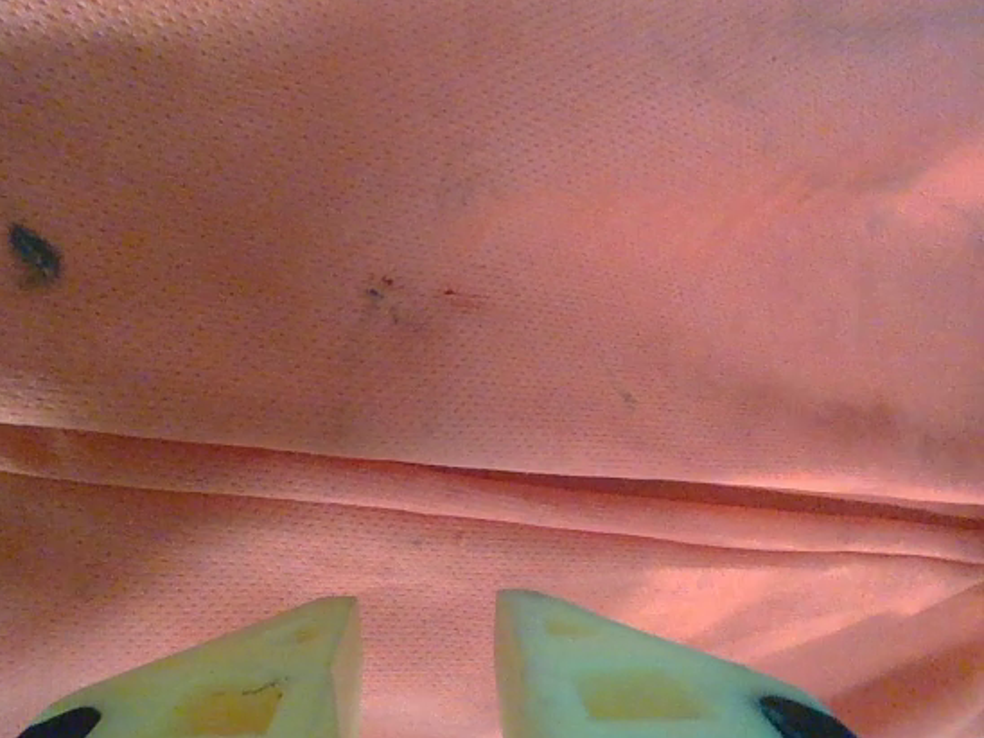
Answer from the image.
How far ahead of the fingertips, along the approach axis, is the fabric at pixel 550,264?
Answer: 0.060 metres
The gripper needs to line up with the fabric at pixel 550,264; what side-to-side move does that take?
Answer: Right: 0.024 metres
